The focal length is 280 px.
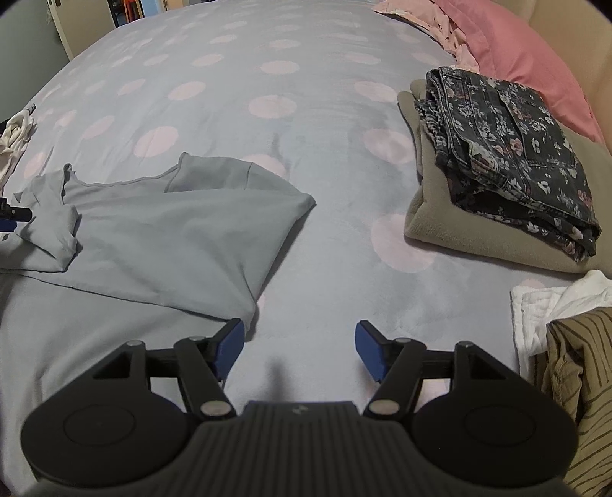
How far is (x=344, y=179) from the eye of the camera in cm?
30.8

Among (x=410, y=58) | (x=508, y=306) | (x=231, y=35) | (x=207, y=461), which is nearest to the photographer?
(x=207, y=461)

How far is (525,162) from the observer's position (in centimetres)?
22.1

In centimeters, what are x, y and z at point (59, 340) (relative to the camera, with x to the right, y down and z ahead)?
(-25.4, 8.5, 21.5)

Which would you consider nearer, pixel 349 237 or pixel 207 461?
pixel 207 461

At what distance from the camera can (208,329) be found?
9.14 inches

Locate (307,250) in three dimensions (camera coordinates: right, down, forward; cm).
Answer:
(0.7, -0.9, 26.8)

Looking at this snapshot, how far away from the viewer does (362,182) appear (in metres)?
0.307

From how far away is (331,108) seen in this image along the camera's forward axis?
0.375 metres

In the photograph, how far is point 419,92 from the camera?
1.073 feet

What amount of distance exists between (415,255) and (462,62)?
553 millimetres

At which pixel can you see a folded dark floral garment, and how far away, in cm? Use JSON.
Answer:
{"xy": [509, 153], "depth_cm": 22.8}

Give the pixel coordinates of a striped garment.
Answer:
(574, 382)

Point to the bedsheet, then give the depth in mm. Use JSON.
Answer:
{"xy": [308, 188], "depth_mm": 303}

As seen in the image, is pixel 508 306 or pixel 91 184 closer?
pixel 508 306

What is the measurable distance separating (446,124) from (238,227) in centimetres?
23.0

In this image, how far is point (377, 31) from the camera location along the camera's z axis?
57.2cm

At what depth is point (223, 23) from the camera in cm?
62.3

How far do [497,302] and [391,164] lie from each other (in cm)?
20.0

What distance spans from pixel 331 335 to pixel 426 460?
19.3 cm
